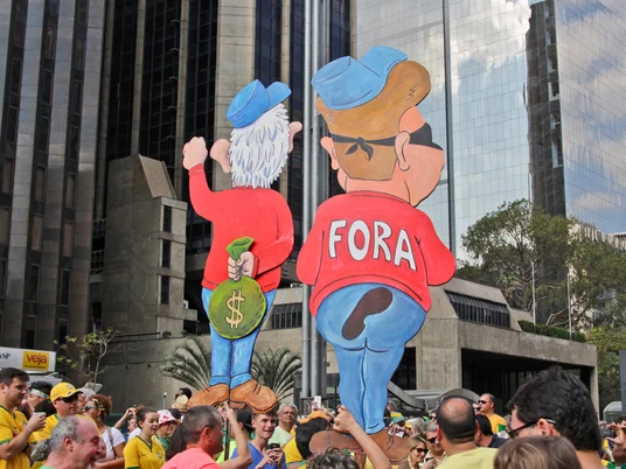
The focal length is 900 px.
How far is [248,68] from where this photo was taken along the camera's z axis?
61125 mm

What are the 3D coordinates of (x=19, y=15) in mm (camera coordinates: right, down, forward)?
(-15654, -11671, 47750)

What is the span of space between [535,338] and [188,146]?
124 ft

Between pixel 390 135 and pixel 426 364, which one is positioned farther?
pixel 426 364

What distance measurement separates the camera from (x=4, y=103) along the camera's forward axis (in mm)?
46125

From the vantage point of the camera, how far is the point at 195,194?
18219mm

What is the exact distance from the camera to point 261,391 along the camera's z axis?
54.3 feet

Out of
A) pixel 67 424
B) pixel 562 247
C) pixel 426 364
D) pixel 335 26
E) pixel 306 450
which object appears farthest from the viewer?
pixel 335 26

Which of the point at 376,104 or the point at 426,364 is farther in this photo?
the point at 426,364

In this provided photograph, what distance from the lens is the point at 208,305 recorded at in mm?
17750

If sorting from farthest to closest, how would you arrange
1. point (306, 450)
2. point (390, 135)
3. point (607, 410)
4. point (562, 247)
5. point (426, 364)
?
point (562, 247), point (426, 364), point (607, 410), point (390, 135), point (306, 450)

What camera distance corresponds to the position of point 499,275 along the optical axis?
60813 mm

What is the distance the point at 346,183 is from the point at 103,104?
56506 millimetres

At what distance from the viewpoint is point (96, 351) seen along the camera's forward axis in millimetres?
51875

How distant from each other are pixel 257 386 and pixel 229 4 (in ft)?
162

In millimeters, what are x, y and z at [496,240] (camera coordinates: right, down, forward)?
(11766, 411, 57313)

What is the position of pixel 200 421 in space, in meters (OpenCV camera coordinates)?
(-0.67, 1.11, 5.30)

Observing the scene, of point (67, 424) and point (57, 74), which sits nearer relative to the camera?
point (67, 424)

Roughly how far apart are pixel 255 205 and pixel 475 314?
33.8 meters

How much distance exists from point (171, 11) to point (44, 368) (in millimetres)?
38501

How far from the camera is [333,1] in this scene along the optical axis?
6531cm

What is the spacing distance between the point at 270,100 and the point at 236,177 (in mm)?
1688

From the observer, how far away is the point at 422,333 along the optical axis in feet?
150
